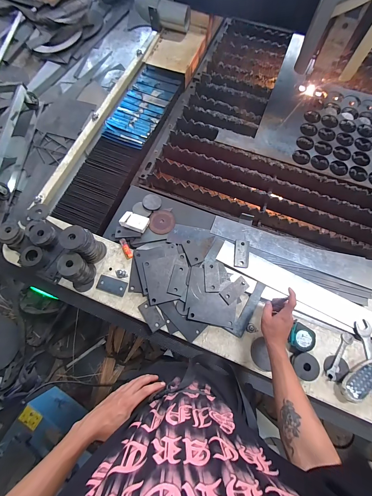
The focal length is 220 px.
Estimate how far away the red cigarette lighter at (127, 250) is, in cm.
78.4
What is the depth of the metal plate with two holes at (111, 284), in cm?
74.5
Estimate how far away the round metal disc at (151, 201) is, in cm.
85.6
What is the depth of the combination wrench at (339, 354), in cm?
67.3
